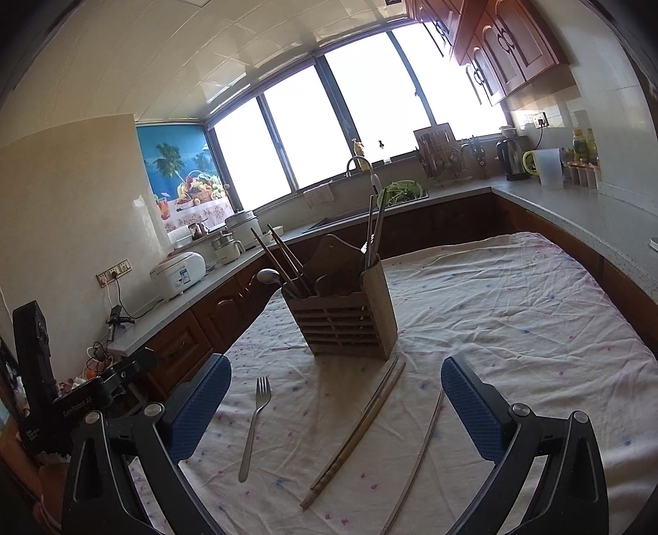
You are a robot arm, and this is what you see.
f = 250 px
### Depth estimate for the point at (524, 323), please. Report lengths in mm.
294 millimetres.

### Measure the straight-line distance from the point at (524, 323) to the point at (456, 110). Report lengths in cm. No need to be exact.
192 centimetres.

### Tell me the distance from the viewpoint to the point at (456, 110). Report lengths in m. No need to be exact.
1.45 metres.

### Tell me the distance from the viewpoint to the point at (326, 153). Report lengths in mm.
1968 millimetres.

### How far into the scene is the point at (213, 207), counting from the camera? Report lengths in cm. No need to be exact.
212 centimetres.

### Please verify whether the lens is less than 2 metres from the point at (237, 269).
Yes.

